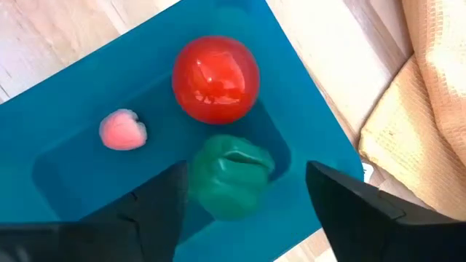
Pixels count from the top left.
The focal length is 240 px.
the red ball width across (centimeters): 4.9
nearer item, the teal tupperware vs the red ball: red ball
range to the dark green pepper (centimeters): 12.8
